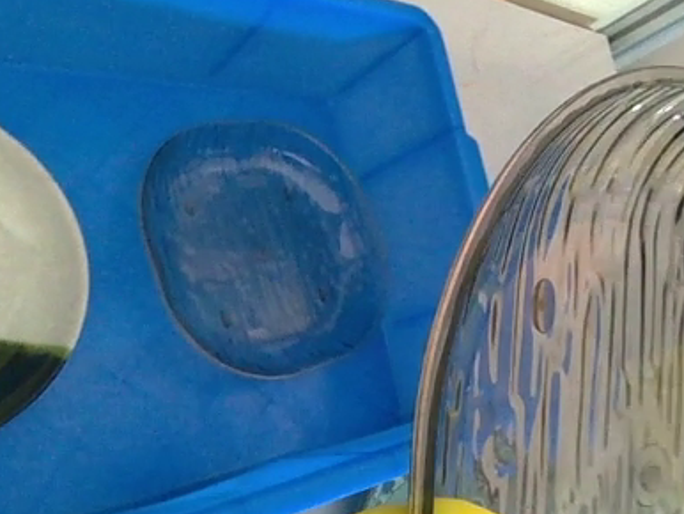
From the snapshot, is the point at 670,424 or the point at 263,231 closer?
the point at 670,424

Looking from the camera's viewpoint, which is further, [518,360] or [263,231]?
[263,231]

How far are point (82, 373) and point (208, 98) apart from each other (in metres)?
0.17

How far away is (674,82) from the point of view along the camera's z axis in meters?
0.13

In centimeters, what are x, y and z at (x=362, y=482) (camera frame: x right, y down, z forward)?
(0.9, 9.5, 29.0)

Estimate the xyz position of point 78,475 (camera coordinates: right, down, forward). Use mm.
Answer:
(-115, 96, 314)

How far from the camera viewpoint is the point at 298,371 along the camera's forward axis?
0.38 m

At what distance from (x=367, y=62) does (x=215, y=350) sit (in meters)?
0.20

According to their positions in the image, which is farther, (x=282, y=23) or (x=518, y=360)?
(x=282, y=23)

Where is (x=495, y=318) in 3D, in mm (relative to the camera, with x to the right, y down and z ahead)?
(27, 11, 123)

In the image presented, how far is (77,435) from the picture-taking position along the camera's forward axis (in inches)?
12.53

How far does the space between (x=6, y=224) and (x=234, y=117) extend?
145mm

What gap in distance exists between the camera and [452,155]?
39.0 cm

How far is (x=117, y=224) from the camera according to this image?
0.36 meters

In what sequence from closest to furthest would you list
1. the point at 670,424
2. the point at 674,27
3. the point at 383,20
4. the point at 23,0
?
1. the point at 670,424
2. the point at 23,0
3. the point at 383,20
4. the point at 674,27

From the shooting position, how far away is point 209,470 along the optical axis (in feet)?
1.15

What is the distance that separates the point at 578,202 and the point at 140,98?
0.30 m

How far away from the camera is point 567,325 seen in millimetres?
135

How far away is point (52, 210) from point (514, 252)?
25.6 centimetres

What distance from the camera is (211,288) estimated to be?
0.36 metres

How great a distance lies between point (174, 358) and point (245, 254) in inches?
2.67

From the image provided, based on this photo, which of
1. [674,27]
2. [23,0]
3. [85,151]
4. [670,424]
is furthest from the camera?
[674,27]

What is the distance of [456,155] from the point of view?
388 mm
